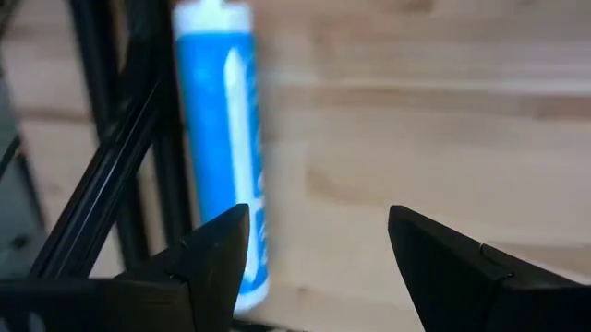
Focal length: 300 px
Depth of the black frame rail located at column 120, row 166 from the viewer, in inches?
Looks like 7.7 in.
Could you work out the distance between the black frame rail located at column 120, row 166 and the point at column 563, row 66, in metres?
They're about 0.295 m apart.
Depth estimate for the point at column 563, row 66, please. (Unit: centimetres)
It's about 19.0 cm away.
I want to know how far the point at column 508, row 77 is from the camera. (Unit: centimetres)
It's 19.6 cm away.
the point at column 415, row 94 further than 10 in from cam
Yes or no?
no
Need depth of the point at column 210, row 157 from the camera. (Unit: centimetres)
Around 19.2 cm.
